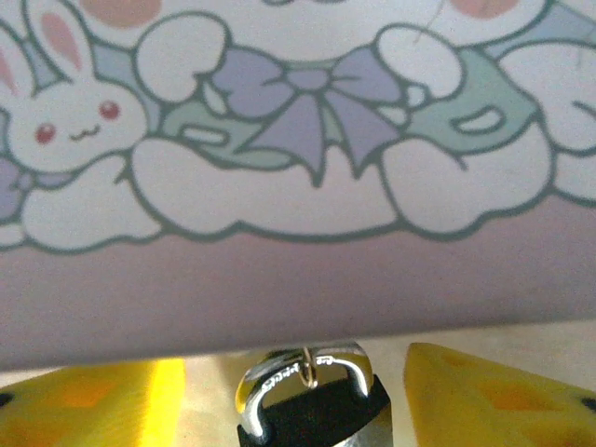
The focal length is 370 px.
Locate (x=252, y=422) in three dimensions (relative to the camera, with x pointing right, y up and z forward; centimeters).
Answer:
(-1.0, -4.9, 8.9)

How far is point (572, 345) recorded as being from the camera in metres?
0.106

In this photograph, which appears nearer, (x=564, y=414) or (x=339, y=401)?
(x=564, y=414)

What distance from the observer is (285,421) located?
9.1 cm

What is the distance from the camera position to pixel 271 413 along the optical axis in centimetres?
9.2

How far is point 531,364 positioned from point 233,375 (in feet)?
0.280

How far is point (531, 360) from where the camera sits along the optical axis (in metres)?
0.105

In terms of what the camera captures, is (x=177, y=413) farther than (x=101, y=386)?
Yes

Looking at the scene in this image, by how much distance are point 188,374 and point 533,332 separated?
0.100 metres

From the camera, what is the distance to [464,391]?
2.58 inches

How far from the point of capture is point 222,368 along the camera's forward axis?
0.101 meters

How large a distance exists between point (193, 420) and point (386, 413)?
2.01 inches

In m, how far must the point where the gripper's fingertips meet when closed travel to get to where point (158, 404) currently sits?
0.035

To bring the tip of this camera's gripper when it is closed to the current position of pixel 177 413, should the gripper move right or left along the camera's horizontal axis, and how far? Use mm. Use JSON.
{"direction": "left", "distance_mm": 31}

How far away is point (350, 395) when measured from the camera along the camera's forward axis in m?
0.093

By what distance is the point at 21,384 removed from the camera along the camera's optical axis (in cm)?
6.7

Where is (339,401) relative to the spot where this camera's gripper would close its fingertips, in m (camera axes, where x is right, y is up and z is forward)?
(0.010, -0.011, -0.001)

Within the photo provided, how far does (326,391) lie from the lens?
0.306ft

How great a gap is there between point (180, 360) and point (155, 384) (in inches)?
0.54

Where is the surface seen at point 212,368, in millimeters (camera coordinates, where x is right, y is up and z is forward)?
(-22, -40, 100)

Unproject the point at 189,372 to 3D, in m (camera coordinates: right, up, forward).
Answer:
(-0.029, -0.041, 0.100)
